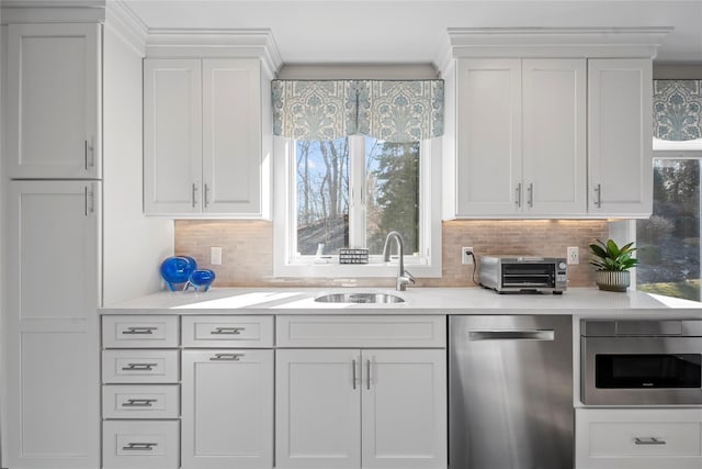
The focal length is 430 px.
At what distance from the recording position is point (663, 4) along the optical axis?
2.15 metres

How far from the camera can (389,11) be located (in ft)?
7.21

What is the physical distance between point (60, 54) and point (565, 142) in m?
2.70

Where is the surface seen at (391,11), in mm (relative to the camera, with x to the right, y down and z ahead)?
(207, -1149, 2197)

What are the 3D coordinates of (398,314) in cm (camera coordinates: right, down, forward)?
(23, 39, 210)

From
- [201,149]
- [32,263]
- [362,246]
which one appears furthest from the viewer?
[362,246]

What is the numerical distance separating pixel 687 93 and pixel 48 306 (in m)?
3.92

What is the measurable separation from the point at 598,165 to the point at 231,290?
7.60 ft

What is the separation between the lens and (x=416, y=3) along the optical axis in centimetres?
213

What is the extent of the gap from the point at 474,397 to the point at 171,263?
186 centimetres

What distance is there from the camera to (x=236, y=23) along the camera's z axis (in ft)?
7.68

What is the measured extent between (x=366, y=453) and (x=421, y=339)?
616 millimetres

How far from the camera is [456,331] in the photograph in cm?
209

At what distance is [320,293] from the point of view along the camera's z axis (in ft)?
8.48

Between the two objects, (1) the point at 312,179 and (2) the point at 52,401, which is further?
(1) the point at 312,179

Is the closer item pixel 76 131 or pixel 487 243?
pixel 76 131

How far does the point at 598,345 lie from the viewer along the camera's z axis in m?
2.09

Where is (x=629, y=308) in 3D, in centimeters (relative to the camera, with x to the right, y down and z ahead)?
(137, 36, 210)

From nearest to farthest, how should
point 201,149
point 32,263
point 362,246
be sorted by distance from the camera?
point 32,263 < point 201,149 < point 362,246

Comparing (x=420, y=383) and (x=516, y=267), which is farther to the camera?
(x=516, y=267)

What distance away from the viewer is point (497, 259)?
2502 mm

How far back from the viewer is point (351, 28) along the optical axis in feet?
7.77

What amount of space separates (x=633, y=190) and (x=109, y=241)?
9.41 feet
